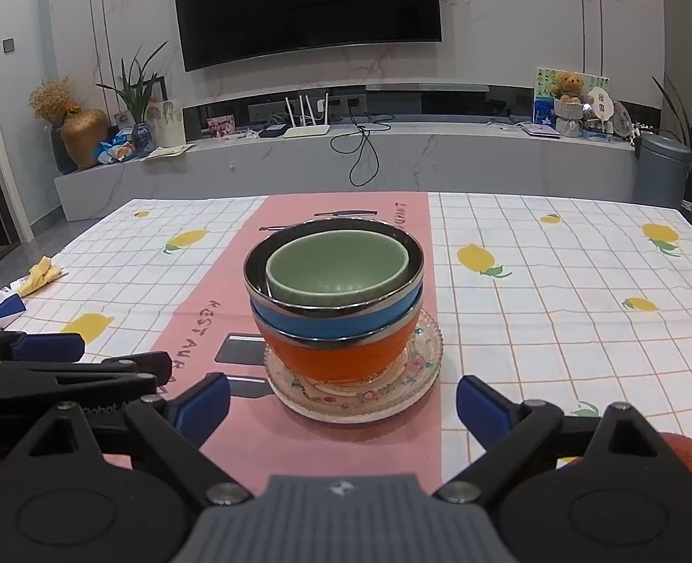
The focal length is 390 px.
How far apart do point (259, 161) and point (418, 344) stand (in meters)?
1.51

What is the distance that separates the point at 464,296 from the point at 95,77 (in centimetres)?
239.2

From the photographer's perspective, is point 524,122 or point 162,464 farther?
point 524,122

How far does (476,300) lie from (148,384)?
34.6 cm

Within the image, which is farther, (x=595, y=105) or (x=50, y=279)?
(x=595, y=105)

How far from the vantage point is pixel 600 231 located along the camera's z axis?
50.8 centimetres

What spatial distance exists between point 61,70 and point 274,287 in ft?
8.63

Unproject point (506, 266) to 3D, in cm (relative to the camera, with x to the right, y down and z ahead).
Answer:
(19.5, -1.9, 45.4)

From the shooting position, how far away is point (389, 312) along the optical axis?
23.8 cm

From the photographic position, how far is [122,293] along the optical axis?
0.48 meters

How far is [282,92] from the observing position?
170.6cm

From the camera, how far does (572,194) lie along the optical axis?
4.863 ft

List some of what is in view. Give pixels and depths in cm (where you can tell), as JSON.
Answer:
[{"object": "patterned glass plate", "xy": [420, 378]}, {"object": "orange bowl", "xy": [335, 360], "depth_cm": 25.2}, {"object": "small green bowl", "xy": [335, 267], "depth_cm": 29.1}, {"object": "blue steel-rimmed bowl", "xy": [330, 323], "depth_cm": 23.4}]

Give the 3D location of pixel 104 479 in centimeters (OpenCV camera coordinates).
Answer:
(-4.1, 3.4, 5.2)

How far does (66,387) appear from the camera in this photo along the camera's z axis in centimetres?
10.0

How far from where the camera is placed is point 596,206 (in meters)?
0.59

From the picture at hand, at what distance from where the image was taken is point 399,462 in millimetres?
255

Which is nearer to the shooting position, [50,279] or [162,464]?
[162,464]
